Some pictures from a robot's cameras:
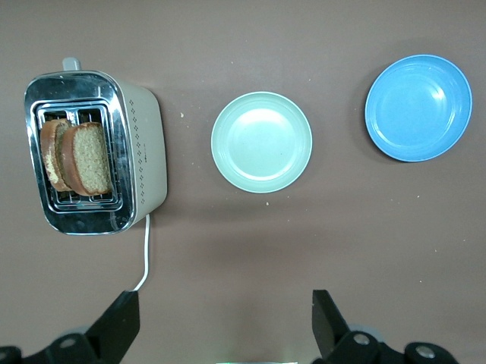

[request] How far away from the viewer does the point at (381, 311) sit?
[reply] About 66.0 centimetres.
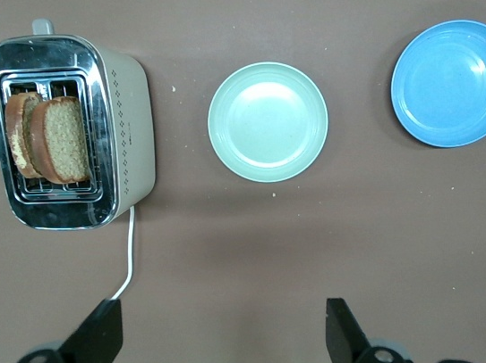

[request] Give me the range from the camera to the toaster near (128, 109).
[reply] About 49.5 centimetres.
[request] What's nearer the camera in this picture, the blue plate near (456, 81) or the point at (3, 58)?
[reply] The point at (3, 58).
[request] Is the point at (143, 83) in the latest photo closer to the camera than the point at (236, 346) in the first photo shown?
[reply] Yes.
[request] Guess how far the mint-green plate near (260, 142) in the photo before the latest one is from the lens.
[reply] About 59.4 centimetres.
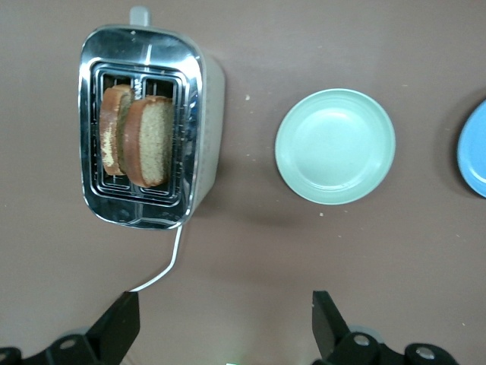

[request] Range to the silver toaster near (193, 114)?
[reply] About 34.9 centimetres.
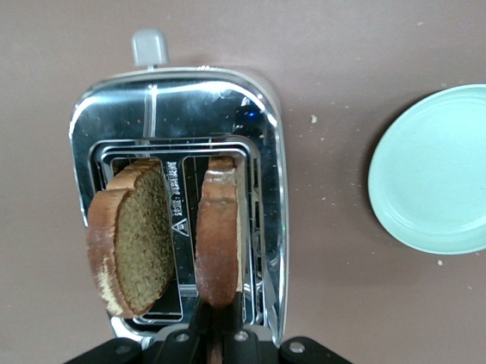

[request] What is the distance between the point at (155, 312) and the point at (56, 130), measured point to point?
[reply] About 27.8 centimetres.
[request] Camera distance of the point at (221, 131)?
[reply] About 21.7 centimetres.
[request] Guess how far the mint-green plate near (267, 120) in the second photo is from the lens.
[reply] About 58.7 centimetres.
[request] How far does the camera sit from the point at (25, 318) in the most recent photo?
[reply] About 53.0 centimetres.
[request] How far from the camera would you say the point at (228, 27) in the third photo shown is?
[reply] About 48.5 centimetres.
